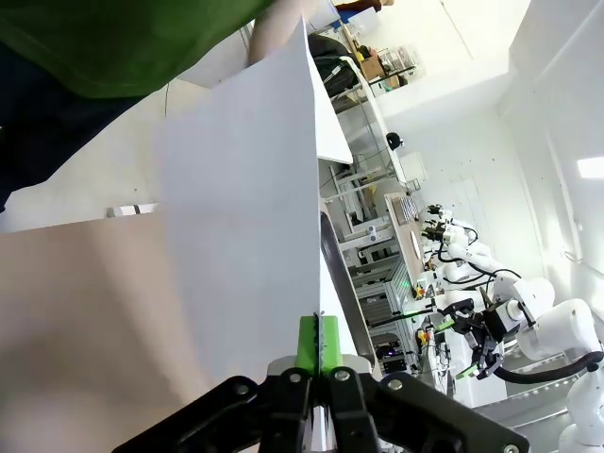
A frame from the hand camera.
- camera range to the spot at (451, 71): 3.42m.
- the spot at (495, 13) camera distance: 3.14m.
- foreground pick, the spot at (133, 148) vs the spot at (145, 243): The spot at (145, 243).
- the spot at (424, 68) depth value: 3.77m.
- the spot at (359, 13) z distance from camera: 3.77m.
